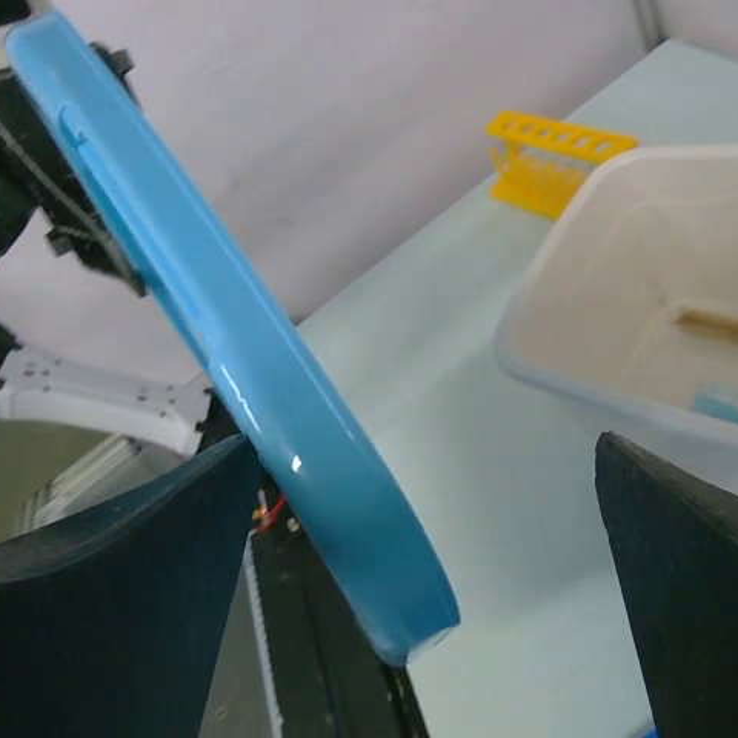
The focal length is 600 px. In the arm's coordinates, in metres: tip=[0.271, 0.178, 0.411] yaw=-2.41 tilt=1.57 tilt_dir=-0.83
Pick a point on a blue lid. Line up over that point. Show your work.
Blue lid: pixel (275, 391)
Going straight down, the gripper lands at: (690, 708)
Offset right in the image ≈ -0.019 m
Offset up in the image ≈ -0.002 m
Image right, in the arm's axes = (cos(yaw), sin(yaw)) = (cos(-2.41), sin(-2.41)) = (-0.744, -0.668)
Image up, in the arm's axes = (-sin(yaw), cos(yaw)) = (0.668, -0.744)
Move = offset right × image right + offset up × image up = -0.019 × (-0.744, -0.668) + (-0.002) × (0.668, -0.744) = (0.013, 0.014) m
Goal = tip + move = (0.271, 0.178) + (0.013, 0.014) = (0.284, 0.192) m
Distance to move = √(0.013² + 0.014²) = 0.019 m
Lined up to begin with (within 0.02 m)? 0.019 < 0.02, so yes
